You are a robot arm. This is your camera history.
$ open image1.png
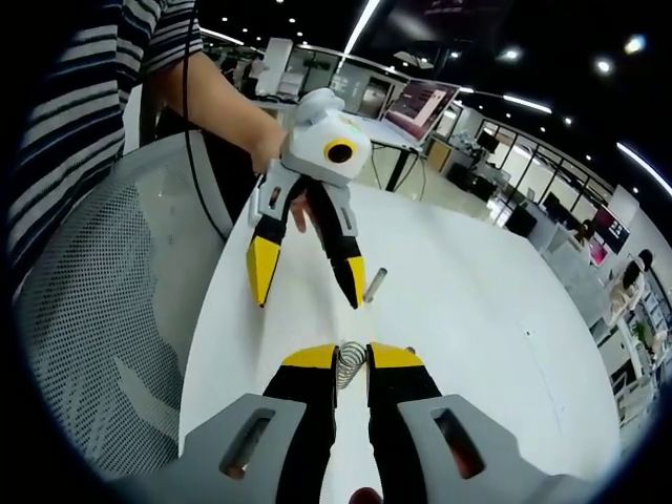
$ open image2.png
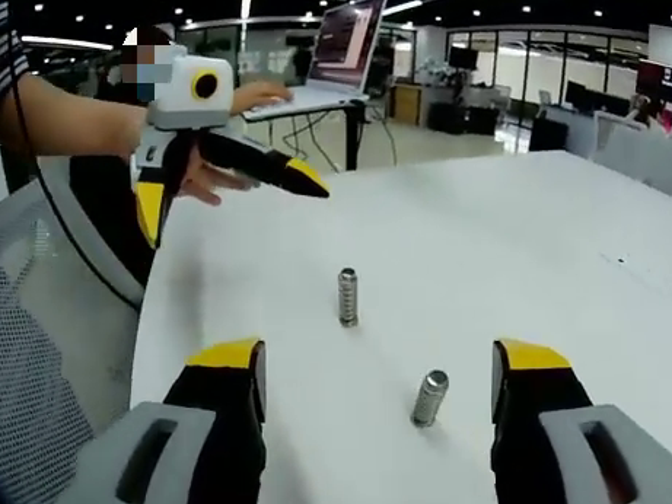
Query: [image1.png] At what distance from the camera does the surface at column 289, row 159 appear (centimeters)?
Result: 18.3
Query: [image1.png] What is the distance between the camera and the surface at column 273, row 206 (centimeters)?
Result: 17.4
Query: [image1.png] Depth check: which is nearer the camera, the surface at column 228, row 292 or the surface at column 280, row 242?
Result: surface at column 280, row 242
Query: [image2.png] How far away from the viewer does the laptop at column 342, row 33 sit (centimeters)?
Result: 64.2
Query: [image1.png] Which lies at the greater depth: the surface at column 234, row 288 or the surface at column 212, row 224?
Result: surface at column 212, row 224
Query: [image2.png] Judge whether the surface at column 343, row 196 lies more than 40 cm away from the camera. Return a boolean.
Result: true
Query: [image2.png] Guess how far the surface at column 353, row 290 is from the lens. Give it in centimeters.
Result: 25.5
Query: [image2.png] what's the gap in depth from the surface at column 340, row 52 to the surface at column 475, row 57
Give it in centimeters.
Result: 328.0
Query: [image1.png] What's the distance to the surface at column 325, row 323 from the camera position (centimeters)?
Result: 25.9
